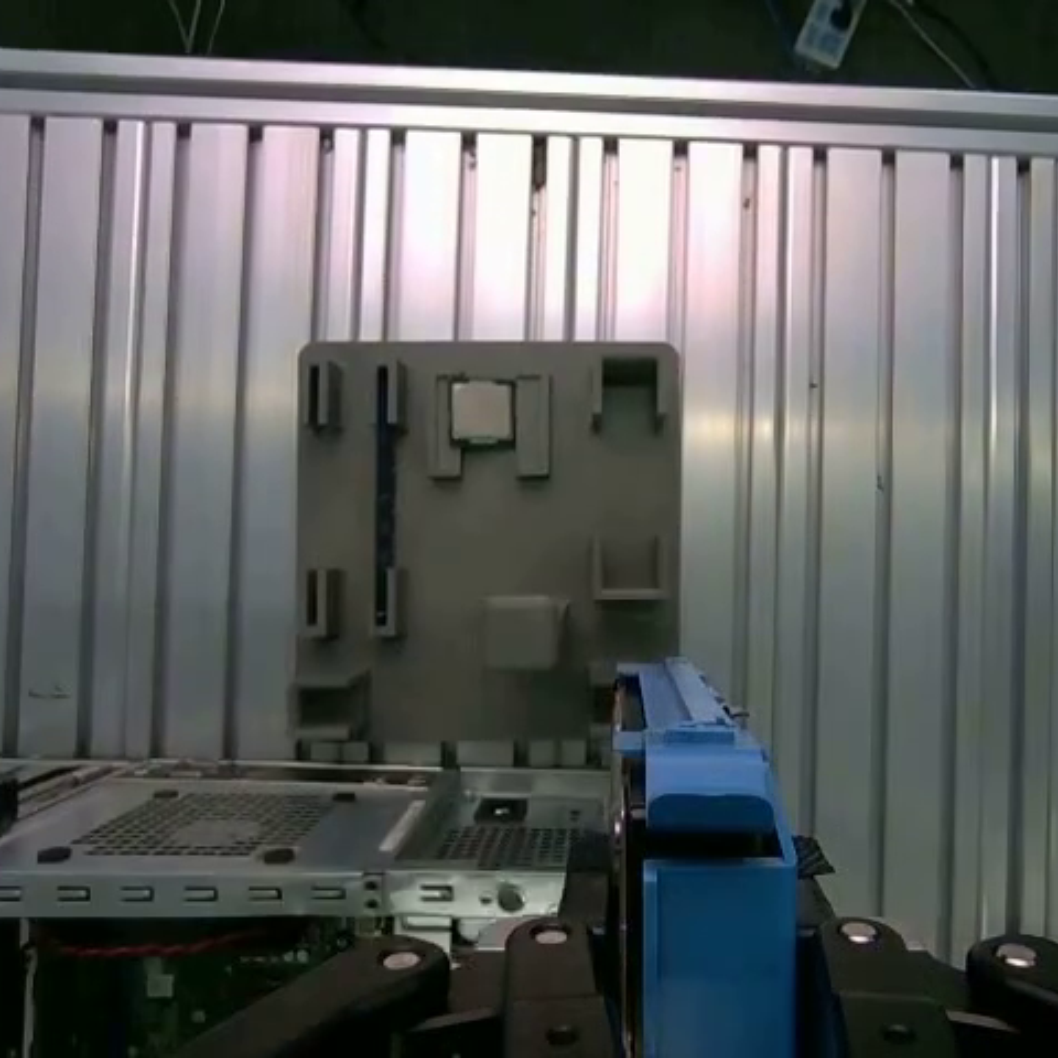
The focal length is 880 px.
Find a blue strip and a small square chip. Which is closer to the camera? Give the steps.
Blue strip: at (704, 873), depth ~ 11.8 cm
Small square chip: at (486, 413), depth ~ 47.1 cm
Depths: 11.8 < 47.1
Closer: blue strip
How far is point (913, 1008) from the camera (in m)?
0.10
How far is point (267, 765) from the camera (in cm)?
46.1
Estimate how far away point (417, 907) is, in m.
0.31
